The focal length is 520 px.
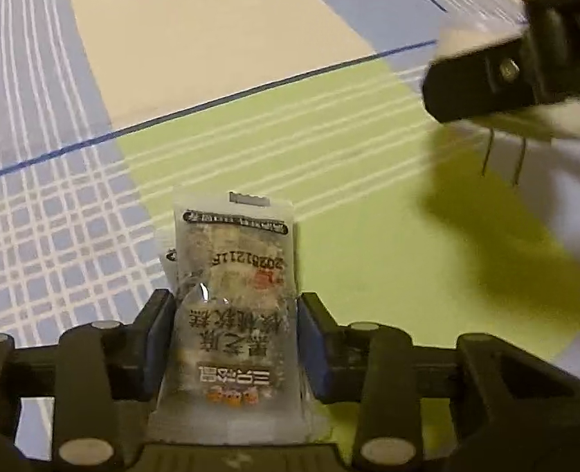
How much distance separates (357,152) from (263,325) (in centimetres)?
10.7

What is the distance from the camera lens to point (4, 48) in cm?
24.5

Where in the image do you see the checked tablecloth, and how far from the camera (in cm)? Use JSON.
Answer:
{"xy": [182, 16], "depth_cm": 27.3}

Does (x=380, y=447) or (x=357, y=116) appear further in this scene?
(x=357, y=116)

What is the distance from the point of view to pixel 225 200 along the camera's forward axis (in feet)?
0.54

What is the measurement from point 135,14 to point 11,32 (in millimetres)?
76

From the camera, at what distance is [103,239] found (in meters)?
0.19

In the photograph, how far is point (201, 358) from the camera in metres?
0.14

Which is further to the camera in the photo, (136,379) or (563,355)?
(563,355)

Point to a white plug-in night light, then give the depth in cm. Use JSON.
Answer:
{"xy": [561, 117], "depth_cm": 13.6}

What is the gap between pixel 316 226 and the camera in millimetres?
199

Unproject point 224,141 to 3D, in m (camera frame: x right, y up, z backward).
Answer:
(-0.028, 0.041, -0.221)

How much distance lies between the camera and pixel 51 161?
204 mm

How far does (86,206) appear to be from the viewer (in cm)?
19.3

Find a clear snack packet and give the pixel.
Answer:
(232, 265)

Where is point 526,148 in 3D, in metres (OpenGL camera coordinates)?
(0.119, 0.040, -0.237)

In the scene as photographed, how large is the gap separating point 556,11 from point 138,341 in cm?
10.4

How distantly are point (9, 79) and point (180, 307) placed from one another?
176 mm

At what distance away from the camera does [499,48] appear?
0.367ft
